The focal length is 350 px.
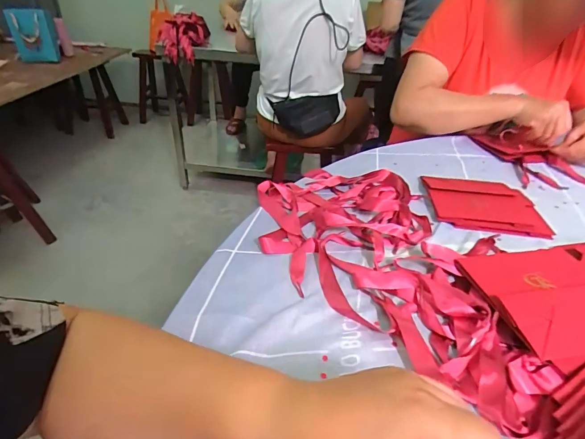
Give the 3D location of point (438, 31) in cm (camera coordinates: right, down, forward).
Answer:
(32.6, -42.0, 79.4)

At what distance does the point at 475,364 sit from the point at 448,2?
2.490 feet

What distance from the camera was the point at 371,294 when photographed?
40.0 centimetres

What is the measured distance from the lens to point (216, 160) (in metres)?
2.36

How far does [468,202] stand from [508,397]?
315mm

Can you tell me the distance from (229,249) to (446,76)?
62.0 centimetres

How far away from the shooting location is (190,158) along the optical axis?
2487 millimetres

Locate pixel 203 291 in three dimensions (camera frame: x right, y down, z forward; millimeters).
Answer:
(-99, 79, 394)

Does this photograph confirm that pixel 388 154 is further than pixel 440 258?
Yes

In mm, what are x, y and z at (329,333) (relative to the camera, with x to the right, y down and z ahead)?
(37, 115, 356)

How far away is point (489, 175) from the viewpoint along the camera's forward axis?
0.66 metres

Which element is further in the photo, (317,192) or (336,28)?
(336,28)

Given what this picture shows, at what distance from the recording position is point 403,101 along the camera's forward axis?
794 mm

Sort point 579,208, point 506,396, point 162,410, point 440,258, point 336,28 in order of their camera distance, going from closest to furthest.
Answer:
point 162,410
point 506,396
point 440,258
point 579,208
point 336,28

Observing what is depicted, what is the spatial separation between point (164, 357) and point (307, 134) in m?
1.28

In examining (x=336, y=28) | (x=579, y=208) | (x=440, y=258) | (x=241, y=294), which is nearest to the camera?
(x=241, y=294)

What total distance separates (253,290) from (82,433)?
199mm

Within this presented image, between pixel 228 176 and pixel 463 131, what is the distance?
5.501ft

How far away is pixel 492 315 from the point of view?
0.36 metres

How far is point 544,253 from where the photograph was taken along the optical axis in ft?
1.44

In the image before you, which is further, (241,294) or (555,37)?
(555,37)

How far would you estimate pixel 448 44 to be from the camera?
2.628 feet

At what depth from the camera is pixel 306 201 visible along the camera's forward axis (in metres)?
0.56
